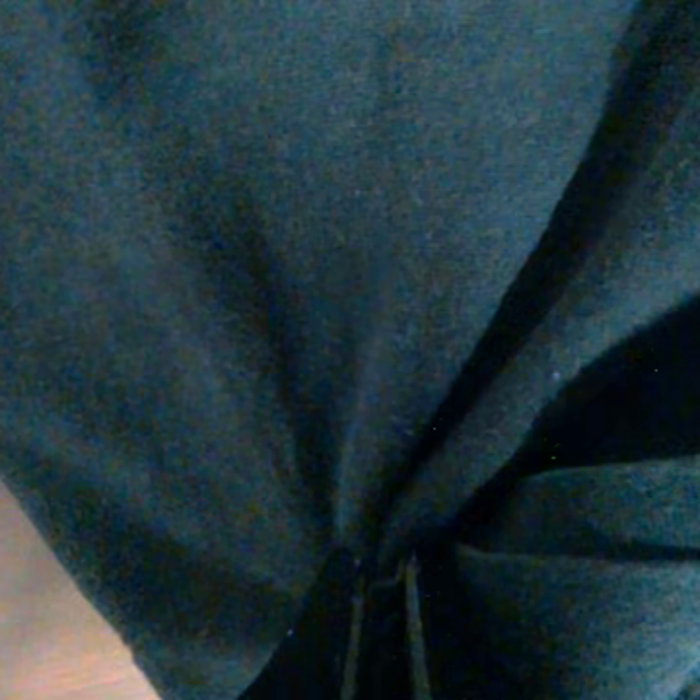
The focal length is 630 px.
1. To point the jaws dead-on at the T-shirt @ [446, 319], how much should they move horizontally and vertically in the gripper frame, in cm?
Right: 0.9 centimeters and up: 3.7 centimeters
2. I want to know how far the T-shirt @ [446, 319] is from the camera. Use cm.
About 9.0 centimeters
